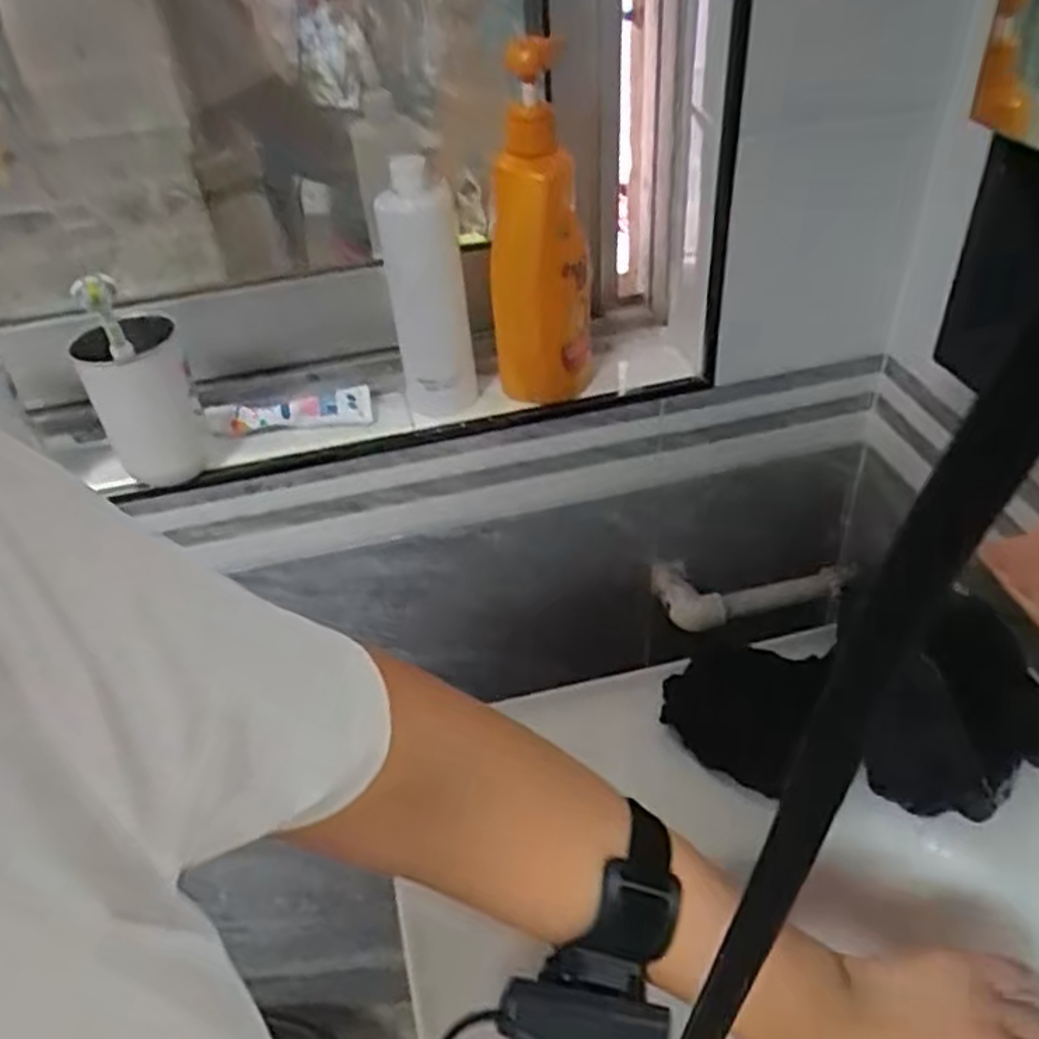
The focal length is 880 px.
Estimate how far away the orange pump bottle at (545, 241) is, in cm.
76.3
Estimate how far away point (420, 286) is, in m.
0.713
